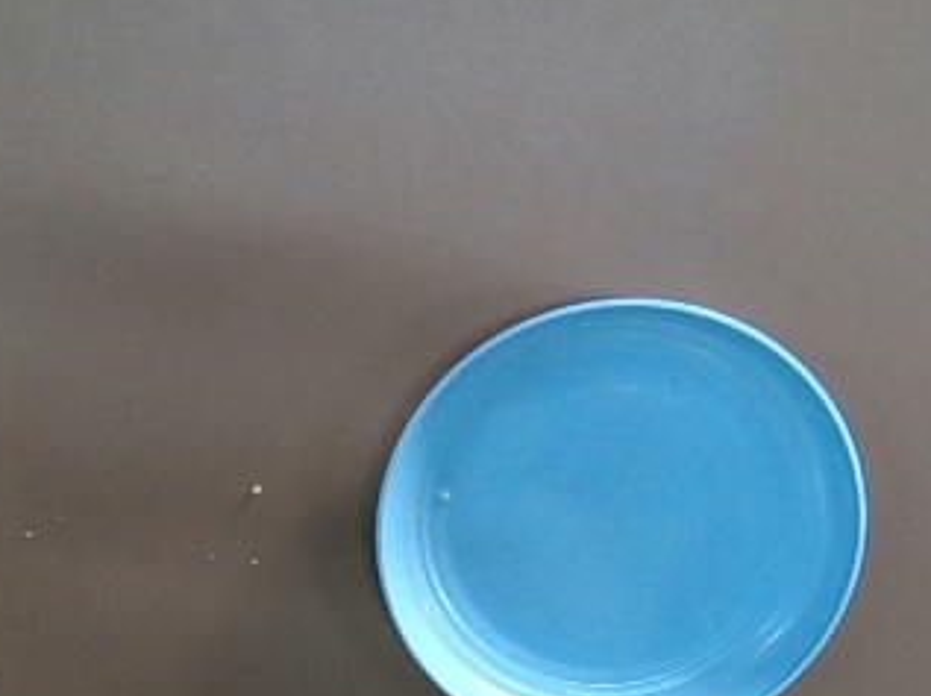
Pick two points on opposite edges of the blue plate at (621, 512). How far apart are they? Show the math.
True size ≈ 19.6 cm
Edge pixels: (380, 527), (864, 527)
Size in the image = 864 - 380 = 484 px
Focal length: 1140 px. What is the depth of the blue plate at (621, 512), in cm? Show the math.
Distance = focal length × true size / size in the image = 1140 × 19.6 / 484 = 46.2 cm
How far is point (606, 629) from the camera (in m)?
0.497
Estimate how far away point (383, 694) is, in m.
0.517
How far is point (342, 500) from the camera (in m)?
0.491
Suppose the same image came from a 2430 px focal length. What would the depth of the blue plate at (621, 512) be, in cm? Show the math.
Distance = focal length × true size / size in the image = 2430 × 19.6 / 484 = 98.4 cm
